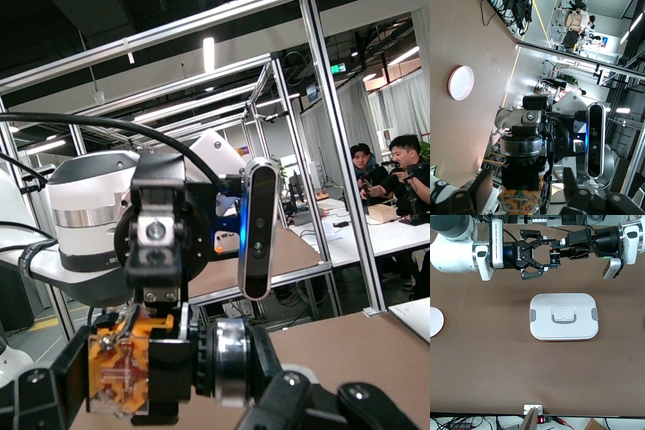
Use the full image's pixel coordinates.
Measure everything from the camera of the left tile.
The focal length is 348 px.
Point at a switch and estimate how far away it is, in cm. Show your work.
Location: (129, 363)
Opposite edges: (88, 350), (148, 368)
Size in pixels = √((148 − 88)² + (368 − 350)²) = 63 px
Real size ≈ 2.4 cm
Distance = focal length × real size / size in pixels = 348 × 2.4 / 63 = 13.3 cm
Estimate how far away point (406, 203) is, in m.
2.314
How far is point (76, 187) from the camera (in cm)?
29.6
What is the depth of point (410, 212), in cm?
226.5
